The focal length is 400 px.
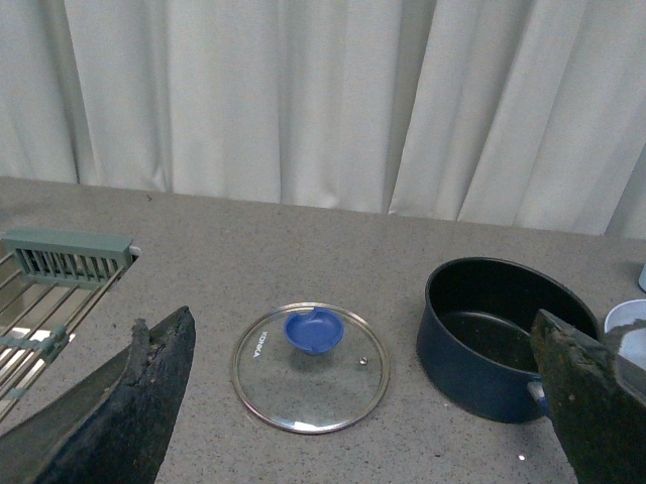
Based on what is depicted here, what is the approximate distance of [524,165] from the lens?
656mm

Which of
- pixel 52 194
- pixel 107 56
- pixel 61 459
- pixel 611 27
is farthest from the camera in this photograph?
pixel 52 194

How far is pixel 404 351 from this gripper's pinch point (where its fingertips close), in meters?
0.388

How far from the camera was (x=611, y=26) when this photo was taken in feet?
1.819

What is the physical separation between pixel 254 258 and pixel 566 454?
0.534 metres

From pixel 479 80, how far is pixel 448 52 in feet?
0.242

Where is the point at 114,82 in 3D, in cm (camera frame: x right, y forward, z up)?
(-33.6, 64.5, 26.9)

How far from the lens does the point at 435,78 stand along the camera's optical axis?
0.588m

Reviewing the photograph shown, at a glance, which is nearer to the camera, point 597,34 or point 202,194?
point 597,34

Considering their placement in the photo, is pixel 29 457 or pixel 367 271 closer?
pixel 29 457

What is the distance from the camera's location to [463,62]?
58.4 centimetres

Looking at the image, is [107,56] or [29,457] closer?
[29,457]

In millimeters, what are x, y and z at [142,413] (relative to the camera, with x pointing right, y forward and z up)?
(-34, 75, -31)

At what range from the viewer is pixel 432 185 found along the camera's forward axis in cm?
69.8

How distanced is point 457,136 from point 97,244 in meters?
0.591

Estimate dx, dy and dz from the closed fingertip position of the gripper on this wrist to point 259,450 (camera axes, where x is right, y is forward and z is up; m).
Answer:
(-0.066, 0.254, -0.161)

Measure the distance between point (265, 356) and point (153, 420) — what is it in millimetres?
377

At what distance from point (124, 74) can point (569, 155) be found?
73.2cm

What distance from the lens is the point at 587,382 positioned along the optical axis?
7.9 centimetres

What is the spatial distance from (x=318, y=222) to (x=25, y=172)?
57.6cm

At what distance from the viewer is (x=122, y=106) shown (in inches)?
26.32

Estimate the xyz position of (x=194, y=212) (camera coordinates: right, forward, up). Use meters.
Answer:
(-0.223, 0.702, 0.063)

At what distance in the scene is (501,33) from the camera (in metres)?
0.572

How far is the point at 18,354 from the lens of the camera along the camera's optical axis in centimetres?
49.4

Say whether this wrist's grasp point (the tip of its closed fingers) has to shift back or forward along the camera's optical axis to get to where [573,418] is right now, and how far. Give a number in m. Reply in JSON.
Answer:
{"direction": "back", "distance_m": 0.018}

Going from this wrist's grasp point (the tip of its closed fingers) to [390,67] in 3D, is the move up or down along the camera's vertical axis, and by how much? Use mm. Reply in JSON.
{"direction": "up", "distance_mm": 287}

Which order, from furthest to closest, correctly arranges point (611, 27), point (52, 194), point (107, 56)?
point (52, 194), point (107, 56), point (611, 27)
